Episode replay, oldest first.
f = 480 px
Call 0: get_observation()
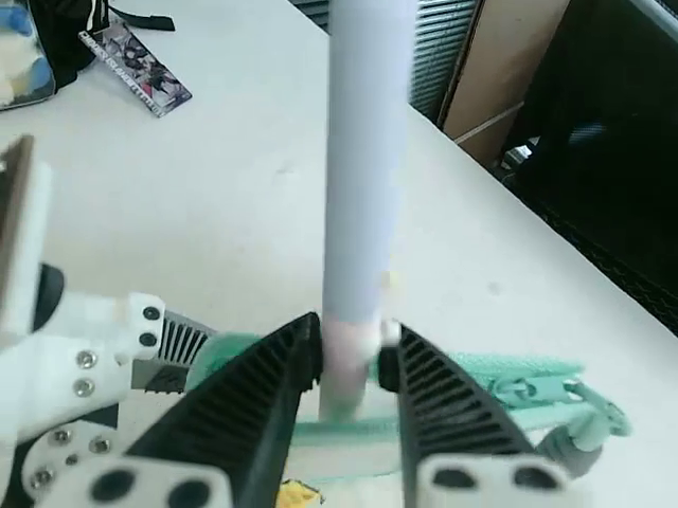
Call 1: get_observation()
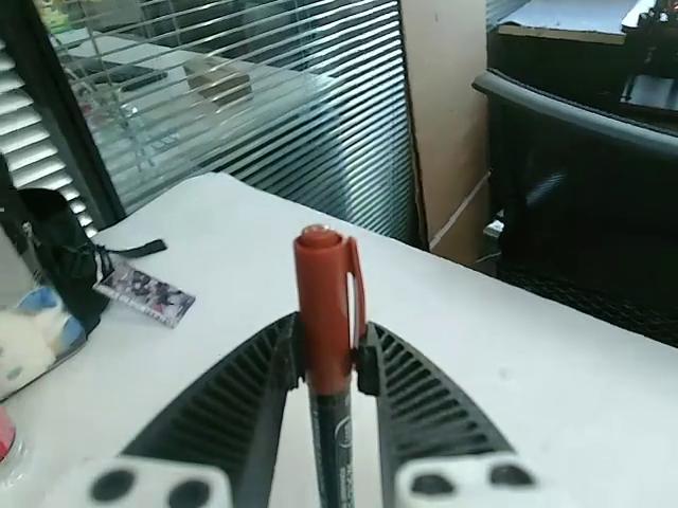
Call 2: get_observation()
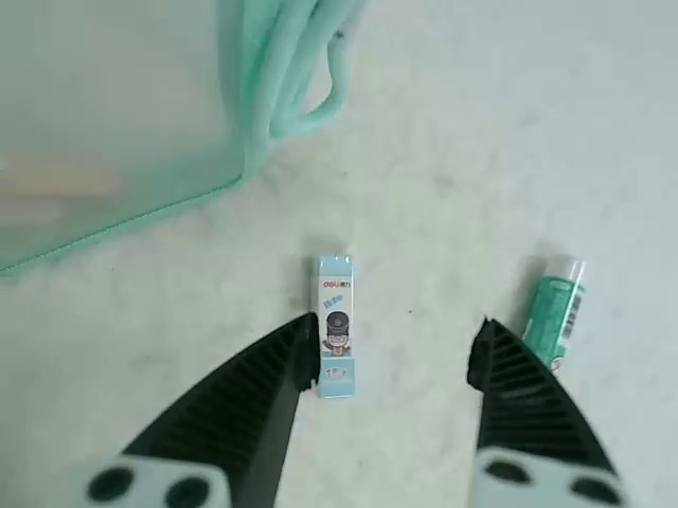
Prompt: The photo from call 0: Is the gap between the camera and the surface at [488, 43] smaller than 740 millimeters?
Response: No

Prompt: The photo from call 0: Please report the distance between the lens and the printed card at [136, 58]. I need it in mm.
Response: The depth of the printed card at [136, 58] is 491 millimeters.

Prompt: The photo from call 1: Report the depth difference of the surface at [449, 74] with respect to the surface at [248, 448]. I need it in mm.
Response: Behind the surface at [248, 448], at a greater camera distance, sits the surface at [449, 74], by 1230 millimeters.

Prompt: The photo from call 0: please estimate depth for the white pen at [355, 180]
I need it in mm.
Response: Relative to the camera, the white pen at [355, 180] sits at a depth of 101 millimeters.

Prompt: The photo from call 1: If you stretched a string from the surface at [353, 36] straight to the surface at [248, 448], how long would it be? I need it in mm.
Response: The 3D distance between the surface at [353, 36] and the surface at [248, 448] comes to 1114 millimeters.

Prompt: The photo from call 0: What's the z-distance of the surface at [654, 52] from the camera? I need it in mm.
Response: The distance from the camera to the surface at [654, 52] is 436 millimeters.

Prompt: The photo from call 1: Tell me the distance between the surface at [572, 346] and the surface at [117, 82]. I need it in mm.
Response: The surface at [572, 346] and the surface at [117, 82] sit about 693 millimeters from each other.

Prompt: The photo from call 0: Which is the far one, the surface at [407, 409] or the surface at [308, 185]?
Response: Checking the surface at [407, 409] against the surface at [308, 185], the farther from the camera turns out to be the surface at [308, 185].

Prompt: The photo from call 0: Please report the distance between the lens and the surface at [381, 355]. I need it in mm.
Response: The surface at [381, 355] has a depth from the camera of 123 millimeters.

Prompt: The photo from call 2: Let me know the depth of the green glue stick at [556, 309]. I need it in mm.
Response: The green glue stick at [556, 309] sits 224 millimeters from the camera.

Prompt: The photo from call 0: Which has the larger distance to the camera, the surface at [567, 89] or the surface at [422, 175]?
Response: Of the surface at [567, 89] and the surface at [422, 175], the more distant from the viewpoint is the surface at [567, 89].

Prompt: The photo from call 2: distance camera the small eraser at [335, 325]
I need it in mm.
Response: The small eraser at [335, 325] has a depth from the camera of 208 millimeters.

